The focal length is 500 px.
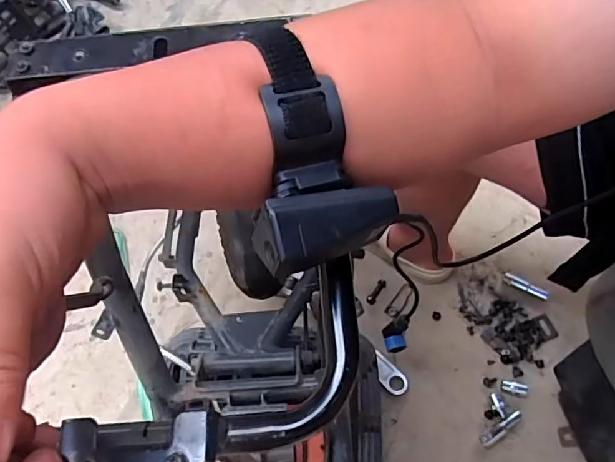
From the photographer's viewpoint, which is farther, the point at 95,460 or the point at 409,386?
the point at 409,386

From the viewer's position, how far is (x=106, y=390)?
86.6cm

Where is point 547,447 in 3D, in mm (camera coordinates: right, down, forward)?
(373, 337, 771)

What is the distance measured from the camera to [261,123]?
226mm

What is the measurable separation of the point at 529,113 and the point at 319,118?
12.2 centimetres

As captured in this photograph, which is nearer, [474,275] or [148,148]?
[148,148]

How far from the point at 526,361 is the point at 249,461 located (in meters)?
0.533

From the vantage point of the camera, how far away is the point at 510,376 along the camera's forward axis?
82.8 cm

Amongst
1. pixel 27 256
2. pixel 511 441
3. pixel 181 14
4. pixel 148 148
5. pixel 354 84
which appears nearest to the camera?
pixel 27 256

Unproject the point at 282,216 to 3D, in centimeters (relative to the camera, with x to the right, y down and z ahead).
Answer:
(-1.1, -0.7, 22.3)

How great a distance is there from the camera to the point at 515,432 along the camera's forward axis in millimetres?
786

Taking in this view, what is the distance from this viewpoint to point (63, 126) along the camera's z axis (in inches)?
7.52

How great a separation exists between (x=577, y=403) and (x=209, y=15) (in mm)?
1206

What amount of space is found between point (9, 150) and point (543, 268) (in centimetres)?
91.9

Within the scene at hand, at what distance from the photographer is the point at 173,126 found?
0.213 m

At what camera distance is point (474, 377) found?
0.839 metres

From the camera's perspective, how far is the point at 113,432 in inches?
9.82

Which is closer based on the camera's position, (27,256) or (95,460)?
(27,256)

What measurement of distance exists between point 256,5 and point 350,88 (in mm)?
1245

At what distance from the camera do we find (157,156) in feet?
0.705

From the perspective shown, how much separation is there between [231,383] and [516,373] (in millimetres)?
517

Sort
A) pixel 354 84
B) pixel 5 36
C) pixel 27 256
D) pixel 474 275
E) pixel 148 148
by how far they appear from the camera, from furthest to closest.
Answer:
pixel 5 36 > pixel 474 275 > pixel 354 84 > pixel 148 148 > pixel 27 256

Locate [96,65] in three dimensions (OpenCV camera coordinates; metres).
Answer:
(-0.138, -0.108, 0.324)
